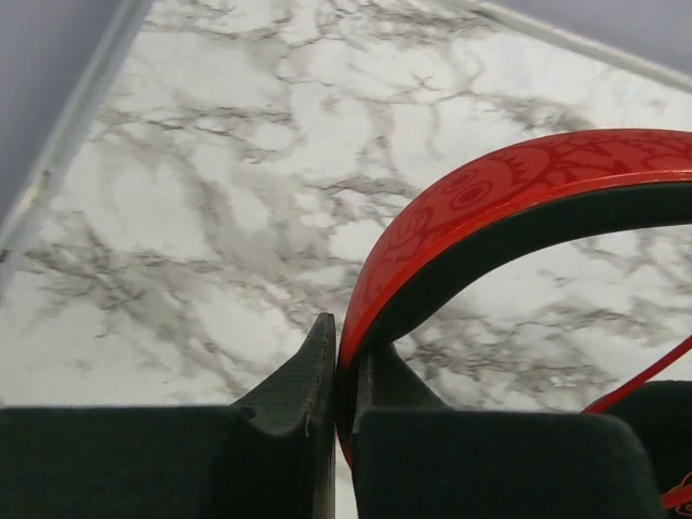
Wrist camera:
[INFO] distance camera to point 433,229: 10 cm.
[INFO] which farther point 310,407 or point 387,29: Point 387,29.
[INFO] viewer distance to point 596,327: 39 cm.
[INFO] point 530,42 depth estimate: 44 cm.
